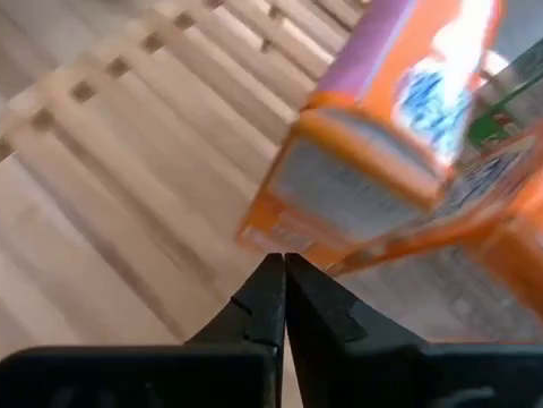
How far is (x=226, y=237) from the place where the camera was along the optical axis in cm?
19.8

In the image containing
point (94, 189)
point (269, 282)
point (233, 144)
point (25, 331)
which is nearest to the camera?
point (269, 282)

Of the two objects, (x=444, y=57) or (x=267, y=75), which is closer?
(x=444, y=57)

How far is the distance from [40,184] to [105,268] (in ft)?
0.19

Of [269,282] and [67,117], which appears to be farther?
[67,117]

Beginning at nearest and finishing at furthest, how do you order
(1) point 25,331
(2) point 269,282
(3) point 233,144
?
(2) point 269,282 → (1) point 25,331 → (3) point 233,144

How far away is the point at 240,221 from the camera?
20.3 cm

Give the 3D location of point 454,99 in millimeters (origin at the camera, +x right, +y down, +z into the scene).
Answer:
(46, -27, 96)

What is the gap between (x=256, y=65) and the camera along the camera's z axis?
23.6 cm

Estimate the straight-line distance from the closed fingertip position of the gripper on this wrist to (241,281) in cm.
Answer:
8.9

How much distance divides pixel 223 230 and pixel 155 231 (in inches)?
1.42

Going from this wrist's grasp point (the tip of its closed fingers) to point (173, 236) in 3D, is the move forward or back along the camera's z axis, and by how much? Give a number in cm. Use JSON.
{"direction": "forward", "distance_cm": 8.4}

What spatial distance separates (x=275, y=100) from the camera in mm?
231

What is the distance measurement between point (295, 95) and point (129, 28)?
0.375 ft

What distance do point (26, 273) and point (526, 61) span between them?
285 mm

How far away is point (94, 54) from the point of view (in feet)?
0.71

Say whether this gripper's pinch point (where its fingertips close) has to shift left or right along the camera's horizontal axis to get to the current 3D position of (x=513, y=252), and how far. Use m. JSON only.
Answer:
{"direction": "right", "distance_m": 0.055}

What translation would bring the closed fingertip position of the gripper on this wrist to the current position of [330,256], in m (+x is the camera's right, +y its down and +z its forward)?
(0.017, 0.001, 0.026)

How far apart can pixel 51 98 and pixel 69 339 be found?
0.437 feet

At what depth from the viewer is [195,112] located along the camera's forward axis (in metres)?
0.22

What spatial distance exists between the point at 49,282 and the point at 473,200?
18.6cm

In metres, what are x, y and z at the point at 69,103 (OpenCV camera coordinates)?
(-0.117, -0.058, 0.204)

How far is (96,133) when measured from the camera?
0.664 feet

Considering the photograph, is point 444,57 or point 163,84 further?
point 163,84

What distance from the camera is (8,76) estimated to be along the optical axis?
0.37 metres

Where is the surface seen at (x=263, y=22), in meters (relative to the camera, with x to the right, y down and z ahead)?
(-0.006, -0.124, 0.249)

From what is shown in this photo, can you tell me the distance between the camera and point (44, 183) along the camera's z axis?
0.617ft
